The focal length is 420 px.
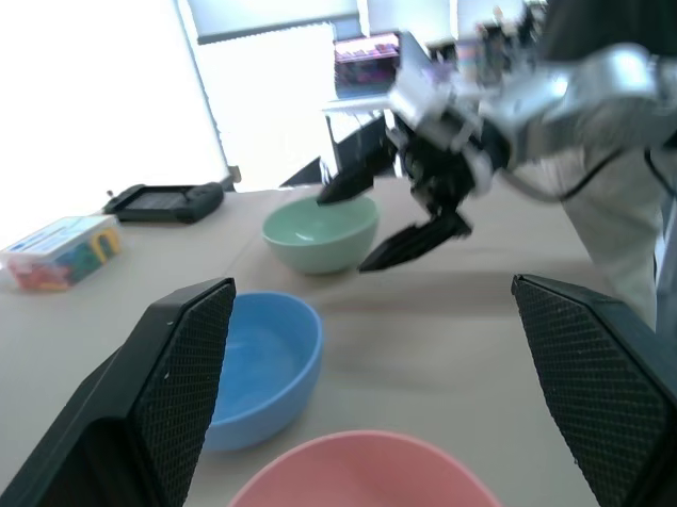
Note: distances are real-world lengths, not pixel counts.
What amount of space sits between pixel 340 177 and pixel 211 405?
0.29 m

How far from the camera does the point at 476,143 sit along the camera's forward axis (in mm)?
297

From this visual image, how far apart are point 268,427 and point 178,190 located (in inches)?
23.14

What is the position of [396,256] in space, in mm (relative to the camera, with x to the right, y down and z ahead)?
(44, 2, 321)

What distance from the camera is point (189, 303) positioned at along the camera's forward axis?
0.08 m

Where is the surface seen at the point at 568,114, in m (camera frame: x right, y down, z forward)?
(0.168, -0.102, 0.304)

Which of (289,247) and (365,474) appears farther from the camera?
(289,247)

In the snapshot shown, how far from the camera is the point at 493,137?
0.30 m

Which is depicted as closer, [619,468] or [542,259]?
[619,468]

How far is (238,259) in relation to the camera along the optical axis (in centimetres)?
53.8

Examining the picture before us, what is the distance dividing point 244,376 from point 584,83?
339 millimetres

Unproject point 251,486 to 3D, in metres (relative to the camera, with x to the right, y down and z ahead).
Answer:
(-0.042, 0.112, 0.200)

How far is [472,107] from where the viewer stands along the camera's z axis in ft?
0.99

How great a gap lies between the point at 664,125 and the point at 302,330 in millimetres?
309

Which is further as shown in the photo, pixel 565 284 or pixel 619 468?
pixel 565 284

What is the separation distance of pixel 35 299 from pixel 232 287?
0.58 meters

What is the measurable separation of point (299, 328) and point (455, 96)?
203mm

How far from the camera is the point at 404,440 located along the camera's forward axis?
0.20 metres

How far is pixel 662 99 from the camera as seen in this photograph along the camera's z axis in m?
0.29

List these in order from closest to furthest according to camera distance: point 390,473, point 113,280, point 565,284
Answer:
point 565,284, point 390,473, point 113,280

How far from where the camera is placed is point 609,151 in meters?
0.33

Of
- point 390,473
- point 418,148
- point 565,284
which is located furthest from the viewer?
point 418,148

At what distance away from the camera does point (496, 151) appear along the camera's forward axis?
309 millimetres
